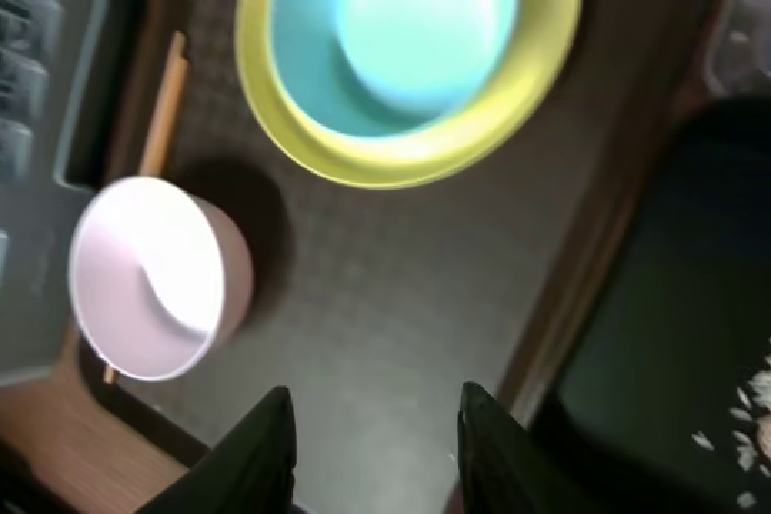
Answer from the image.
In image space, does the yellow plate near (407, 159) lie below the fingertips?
no
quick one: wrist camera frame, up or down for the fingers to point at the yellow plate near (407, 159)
up
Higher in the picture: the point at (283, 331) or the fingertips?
the point at (283, 331)
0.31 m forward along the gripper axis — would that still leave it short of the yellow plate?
no
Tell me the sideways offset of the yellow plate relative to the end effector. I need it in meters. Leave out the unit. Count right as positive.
0.020
